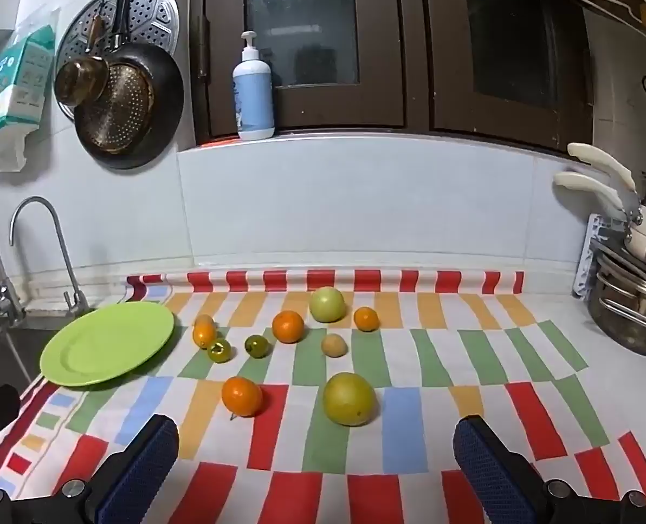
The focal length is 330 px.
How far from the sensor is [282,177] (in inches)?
19.88

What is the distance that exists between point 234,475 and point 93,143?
1.795ft

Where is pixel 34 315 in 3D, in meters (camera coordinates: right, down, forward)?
(-0.654, 0.088, 0.543)

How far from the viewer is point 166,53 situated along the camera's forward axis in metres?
0.412

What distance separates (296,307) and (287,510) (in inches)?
12.75

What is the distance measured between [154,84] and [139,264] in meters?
0.336

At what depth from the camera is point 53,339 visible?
38.6 cm

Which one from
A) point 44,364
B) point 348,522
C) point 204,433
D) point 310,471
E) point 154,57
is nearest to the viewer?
point 348,522

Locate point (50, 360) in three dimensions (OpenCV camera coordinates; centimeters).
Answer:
(-38.7, 12.0, 34.1)

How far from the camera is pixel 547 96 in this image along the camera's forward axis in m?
0.473

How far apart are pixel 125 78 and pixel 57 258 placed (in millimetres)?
433

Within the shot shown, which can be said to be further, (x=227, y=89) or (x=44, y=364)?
(x=227, y=89)

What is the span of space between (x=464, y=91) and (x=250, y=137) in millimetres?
367

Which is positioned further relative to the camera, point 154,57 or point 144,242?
point 144,242

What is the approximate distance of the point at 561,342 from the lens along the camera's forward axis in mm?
360

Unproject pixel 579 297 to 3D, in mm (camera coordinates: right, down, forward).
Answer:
(493, 45, 503)

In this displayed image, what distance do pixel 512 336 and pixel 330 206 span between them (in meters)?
0.333

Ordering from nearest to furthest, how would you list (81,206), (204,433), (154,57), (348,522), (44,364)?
(348,522), (204,433), (44,364), (154,57), (81,206)

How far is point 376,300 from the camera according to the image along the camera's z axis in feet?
1.666

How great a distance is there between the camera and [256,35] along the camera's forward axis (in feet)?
1.441

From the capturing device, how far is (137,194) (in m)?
0.522

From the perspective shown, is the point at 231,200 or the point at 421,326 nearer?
the point at 421,326

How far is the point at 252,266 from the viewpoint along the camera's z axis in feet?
1.810
